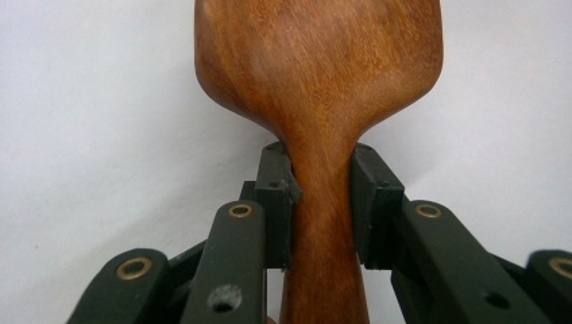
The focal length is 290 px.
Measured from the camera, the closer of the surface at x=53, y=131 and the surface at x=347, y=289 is the surface at x=347, y=289.
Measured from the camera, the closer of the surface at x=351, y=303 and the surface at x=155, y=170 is the surface at x=351, y=303.
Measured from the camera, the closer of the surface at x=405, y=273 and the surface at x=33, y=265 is the surface at x=405, y=273.
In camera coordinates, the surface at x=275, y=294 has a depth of 10.8 centimeters.
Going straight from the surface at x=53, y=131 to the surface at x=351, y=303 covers 16.5 centimeters.
